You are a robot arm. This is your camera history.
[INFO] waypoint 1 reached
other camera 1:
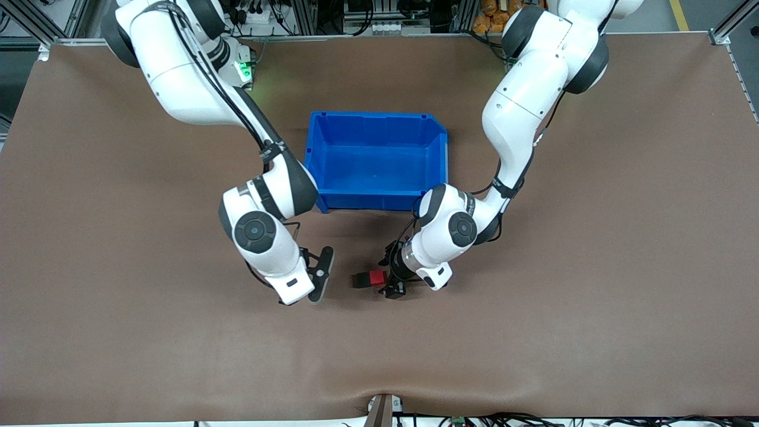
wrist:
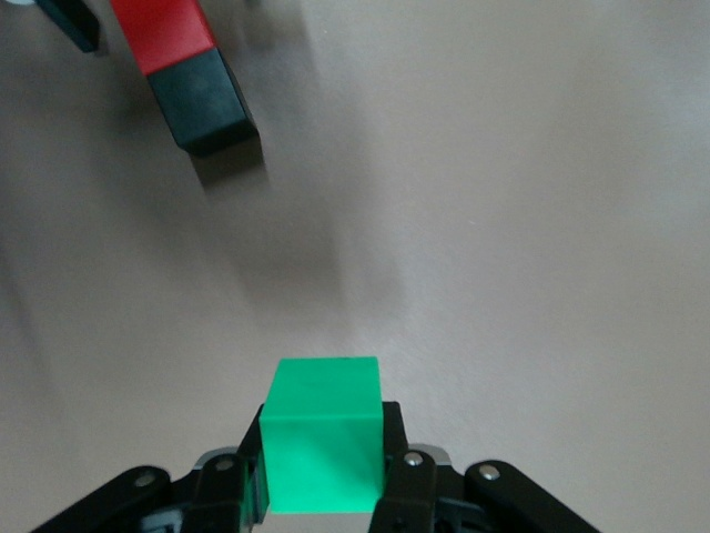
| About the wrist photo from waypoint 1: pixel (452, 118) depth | 23.7 cm |
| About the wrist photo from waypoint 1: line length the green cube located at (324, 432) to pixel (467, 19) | 22.5 cm |
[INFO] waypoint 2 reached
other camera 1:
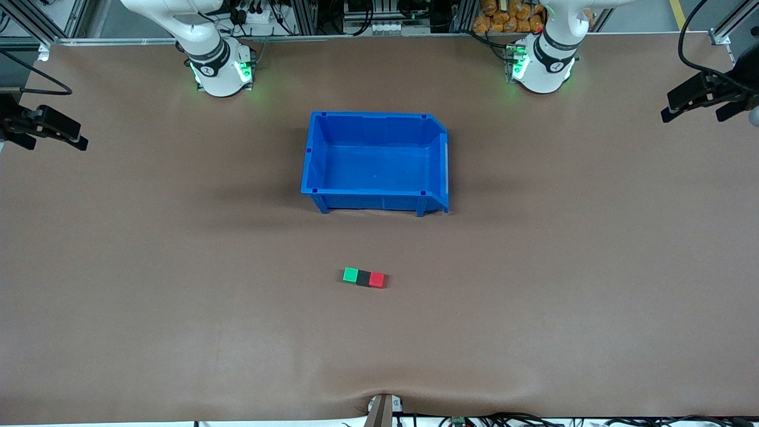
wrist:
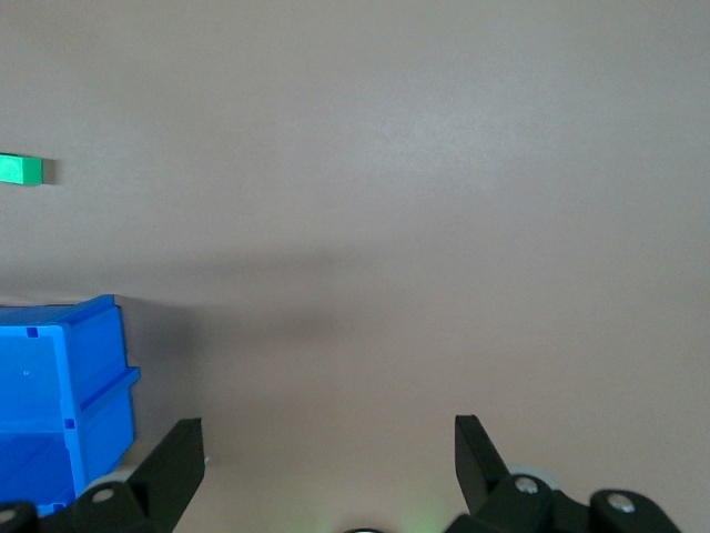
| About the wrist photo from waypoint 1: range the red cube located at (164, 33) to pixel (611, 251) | 26.1 cm |
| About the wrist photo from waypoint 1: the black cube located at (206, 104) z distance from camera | 19.6 cm |
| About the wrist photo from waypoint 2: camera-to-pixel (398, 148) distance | 58.4 cm |
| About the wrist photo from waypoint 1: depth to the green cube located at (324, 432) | 11.8 cm |
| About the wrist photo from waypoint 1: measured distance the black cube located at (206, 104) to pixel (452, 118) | 12.8 cm |
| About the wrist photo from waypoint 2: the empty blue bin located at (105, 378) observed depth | 59.7 cm |
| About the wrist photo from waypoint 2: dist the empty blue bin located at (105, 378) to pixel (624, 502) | 65.8 cm |
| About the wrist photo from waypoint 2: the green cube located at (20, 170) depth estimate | 57.3 cm |
